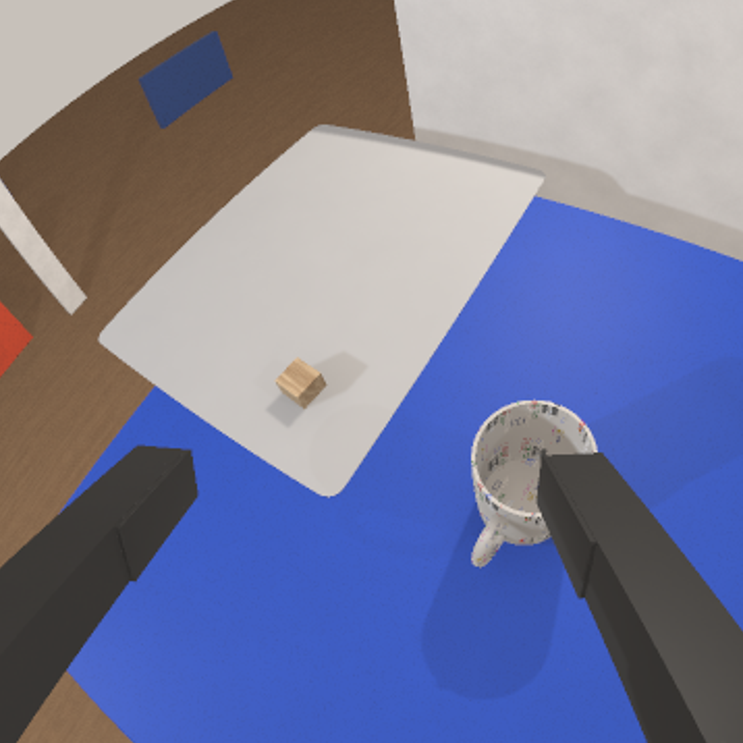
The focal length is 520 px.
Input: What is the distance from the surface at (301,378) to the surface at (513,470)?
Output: 8.0 inches
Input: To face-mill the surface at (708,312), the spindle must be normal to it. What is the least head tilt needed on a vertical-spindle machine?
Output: 0 deg
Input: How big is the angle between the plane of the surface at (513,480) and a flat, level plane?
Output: 0 deg
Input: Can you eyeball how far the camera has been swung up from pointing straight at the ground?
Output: 35 deg
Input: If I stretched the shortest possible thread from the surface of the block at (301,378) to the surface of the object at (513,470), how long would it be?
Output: 6.7 inches
